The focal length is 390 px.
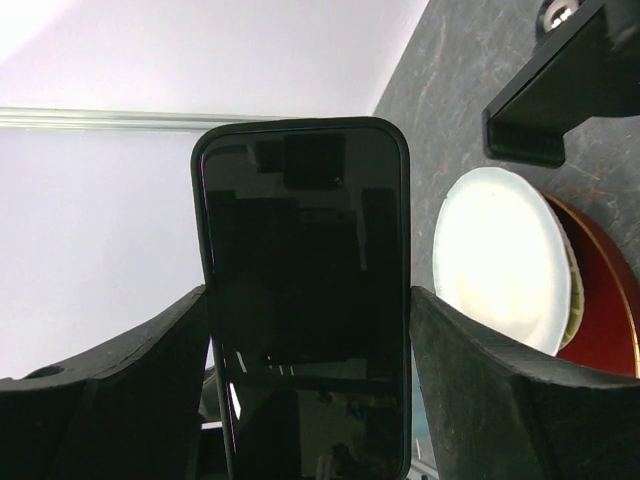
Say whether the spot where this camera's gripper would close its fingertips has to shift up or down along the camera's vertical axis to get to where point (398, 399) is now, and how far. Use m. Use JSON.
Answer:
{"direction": "down", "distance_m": 0.040}

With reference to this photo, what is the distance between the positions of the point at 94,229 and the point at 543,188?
0.791m

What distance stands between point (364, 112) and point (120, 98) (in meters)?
0.538

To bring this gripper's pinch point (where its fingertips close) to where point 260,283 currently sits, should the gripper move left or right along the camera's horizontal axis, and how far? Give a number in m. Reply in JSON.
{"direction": "left", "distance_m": 0.019}

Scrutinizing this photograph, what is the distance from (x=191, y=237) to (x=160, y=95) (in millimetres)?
305

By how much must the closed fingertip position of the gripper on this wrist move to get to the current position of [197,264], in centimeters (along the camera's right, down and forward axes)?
(-24.7, 2.8, 65.7)

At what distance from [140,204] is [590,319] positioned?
0.795 metres

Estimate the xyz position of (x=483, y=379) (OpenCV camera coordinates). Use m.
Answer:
(0.035, 0.029, 0.082)

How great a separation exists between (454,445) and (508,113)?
0.122 m

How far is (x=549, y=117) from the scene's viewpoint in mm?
150

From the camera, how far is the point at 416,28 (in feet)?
2.139

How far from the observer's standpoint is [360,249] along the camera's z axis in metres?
0.138

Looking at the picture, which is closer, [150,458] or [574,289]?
[150,458]

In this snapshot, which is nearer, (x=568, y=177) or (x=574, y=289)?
(x=574, y=289)

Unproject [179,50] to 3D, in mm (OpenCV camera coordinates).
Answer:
(-253, -348, 708)

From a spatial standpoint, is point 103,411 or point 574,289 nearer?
point 103,411

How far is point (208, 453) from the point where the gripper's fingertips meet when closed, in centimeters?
13.6

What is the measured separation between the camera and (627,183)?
0.299 m

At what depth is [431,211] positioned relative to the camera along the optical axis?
0.619m

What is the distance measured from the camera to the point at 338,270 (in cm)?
14.0

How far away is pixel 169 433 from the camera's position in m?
0.098

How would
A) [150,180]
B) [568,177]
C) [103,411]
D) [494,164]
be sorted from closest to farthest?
[103,411] → [568,177] → [494,164] → [150,180]

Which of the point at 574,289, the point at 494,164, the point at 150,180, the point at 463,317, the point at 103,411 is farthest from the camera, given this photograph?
the point at 150,180

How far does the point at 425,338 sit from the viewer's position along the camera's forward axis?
0.125 metres

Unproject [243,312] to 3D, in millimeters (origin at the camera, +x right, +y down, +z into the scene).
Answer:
(-27, 26, 142)

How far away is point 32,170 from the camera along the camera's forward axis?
2.628 ft

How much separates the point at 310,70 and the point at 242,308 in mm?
738
